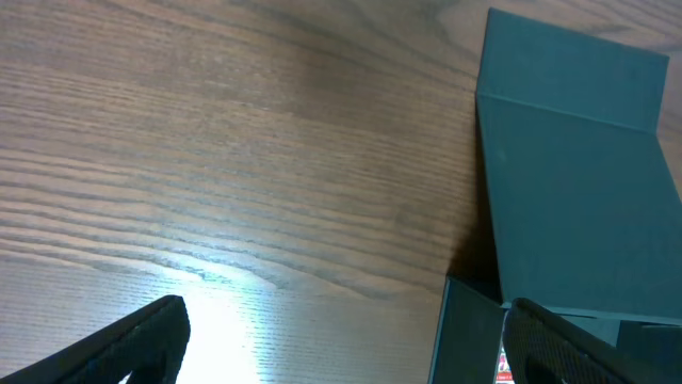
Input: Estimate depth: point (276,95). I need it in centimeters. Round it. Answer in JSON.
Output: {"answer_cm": 28}
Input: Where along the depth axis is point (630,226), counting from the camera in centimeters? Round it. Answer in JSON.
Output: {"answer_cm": 28}
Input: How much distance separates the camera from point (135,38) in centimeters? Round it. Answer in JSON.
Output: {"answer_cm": 26}
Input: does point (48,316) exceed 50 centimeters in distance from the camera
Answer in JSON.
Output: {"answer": false}
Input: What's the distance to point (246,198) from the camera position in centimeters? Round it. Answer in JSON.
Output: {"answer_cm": 28}
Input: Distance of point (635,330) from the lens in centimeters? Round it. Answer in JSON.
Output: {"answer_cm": 33}
